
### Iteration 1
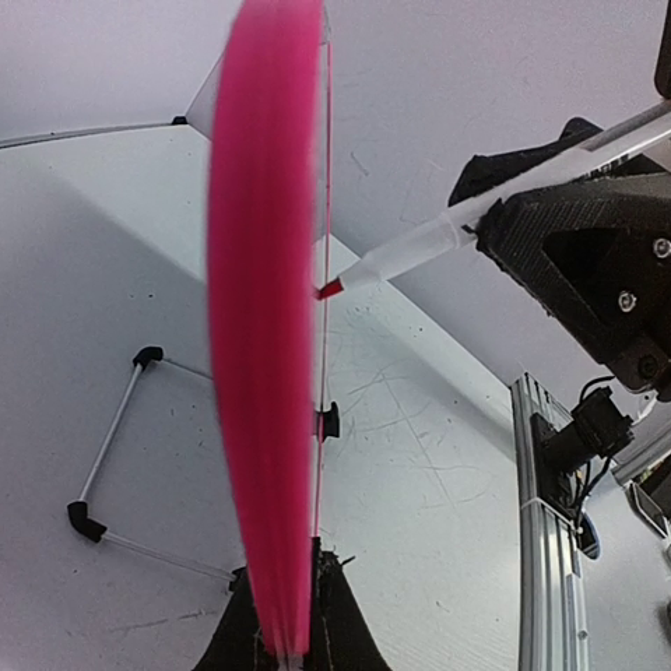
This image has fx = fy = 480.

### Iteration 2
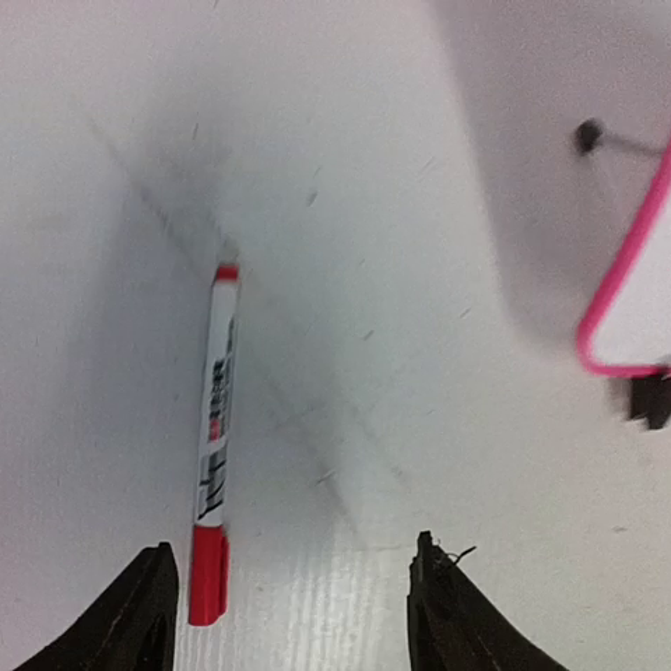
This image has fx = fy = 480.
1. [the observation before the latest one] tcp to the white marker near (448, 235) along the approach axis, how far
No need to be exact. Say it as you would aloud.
Five centimetres.
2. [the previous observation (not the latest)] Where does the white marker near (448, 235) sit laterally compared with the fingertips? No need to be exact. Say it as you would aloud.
Right by four centimetres.
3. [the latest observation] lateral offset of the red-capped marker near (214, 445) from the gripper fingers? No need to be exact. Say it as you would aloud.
Left by three centimetres.
